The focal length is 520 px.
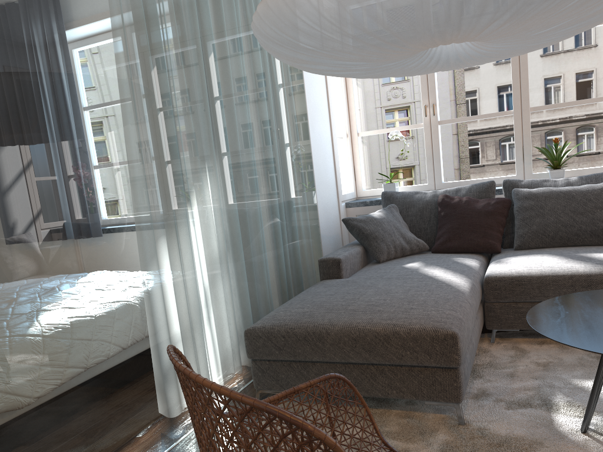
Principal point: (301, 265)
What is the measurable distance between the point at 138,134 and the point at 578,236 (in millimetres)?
2645

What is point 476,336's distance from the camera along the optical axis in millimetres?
2573

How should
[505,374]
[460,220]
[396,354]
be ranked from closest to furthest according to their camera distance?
[396,354] < [505,374] < [460,220]

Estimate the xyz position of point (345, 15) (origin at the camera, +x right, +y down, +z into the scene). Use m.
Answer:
(0.13, -0.74, 1.55)

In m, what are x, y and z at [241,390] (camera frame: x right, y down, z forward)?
(-0.31, 0.66, 2.72)

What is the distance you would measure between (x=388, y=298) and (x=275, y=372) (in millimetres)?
635

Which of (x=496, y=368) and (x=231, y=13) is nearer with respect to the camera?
(x=496, y=368)

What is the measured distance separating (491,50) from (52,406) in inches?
79.9

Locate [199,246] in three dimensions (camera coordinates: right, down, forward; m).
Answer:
(-0.48, -0.09, 2.43)

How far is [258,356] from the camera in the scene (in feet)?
7.83

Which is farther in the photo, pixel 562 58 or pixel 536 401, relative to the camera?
pixel 562 58

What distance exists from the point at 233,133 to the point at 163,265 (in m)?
0.92

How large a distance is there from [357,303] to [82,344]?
123cm

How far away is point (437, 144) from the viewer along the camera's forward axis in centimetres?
429

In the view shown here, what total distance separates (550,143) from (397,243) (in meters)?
56.1

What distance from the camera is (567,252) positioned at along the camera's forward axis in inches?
122

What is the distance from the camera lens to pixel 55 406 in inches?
66.1

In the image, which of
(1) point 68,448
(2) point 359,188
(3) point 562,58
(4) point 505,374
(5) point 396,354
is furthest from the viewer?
(3) point 562,58

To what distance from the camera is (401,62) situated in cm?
204

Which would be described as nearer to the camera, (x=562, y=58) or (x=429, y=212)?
(x=429, y=212)

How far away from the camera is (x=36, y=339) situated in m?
1.62

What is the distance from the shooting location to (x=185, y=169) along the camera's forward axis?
7.75 ft

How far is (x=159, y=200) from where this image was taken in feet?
7.18
